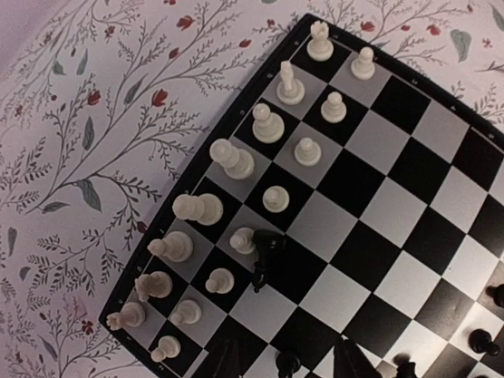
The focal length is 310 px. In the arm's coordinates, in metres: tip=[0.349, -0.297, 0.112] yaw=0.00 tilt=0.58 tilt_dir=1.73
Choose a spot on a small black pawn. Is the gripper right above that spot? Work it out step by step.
Small black pawn: at (286, 361)
Going straight down, the gripper lands at: (301, 301)
Offset right in the picture ~ -0.008 m
Offset up in the picture ~ -0.038 m
Picture right, in the arm's axes = (cos(yaw), sin(yaw)) = (cos(0.00), sin(0.00)) = (1.000, 0.000)
Picture up, in the arm's axes = (-sin(yaw), cos(yaw)) = (0.000, 1.000)
Move = offset right * picture right + offset up * picture up = -0.008 * (1.000, 0.000) + (-0.038) * (0.000, 1.000) = (-0.008, -0.038) m
Target = tip + move = (0.349, -0.297) + (-0.008, -0.038) = (0.341, -0.335) m
Length of the move = sqrt((-0.008)**2 + (-0.038)**2) = 0.039 m
Lined up (within 0.02 m)? 0.039 >= 0.02, so no
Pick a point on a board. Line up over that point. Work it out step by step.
Board: at (411, 218)
Going straight down, the gripper lands at: (301, 301)
Offset right in the picture ~ 0.067 m
Offset up in the picture ~ 0.049 m
Picture right, in the arm's axes = (cos(yaw), sin(yaw)) = (cos(0.00), sin(0.00)) = (1.000, 0.000)
Picture up, in the arm's axes = (-sin(yaw), cos(yaw)) = (0.000, 1.000)
Move = offset right * picture right + offset up * picture up = 0.067 * (1.000, 0.000) + 0.049 * (0.000, 1.000) = (0.067, 0.049) m
Target = tip + move = (0.349, -0.297) + (0.067, 0.049) = (0.416, -0.248) m
Length of the move = sqrt(0.067**2 + 0.049**2) = 0.083 m
Lined up before moving (within 0.02 m)? 0.083 >= 0.02, so no
